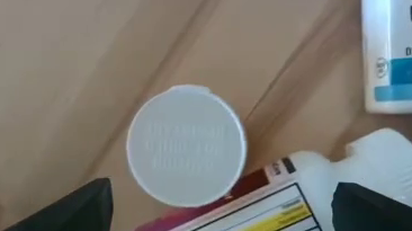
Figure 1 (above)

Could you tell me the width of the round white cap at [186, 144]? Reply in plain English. About 45 millimeters, judging by the image.
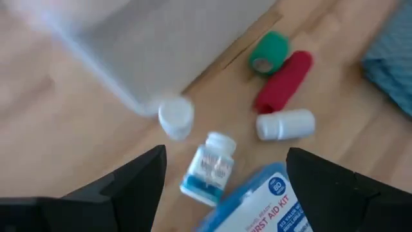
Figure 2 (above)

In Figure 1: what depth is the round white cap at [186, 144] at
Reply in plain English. It's roughly 137 millimeters from the lens.
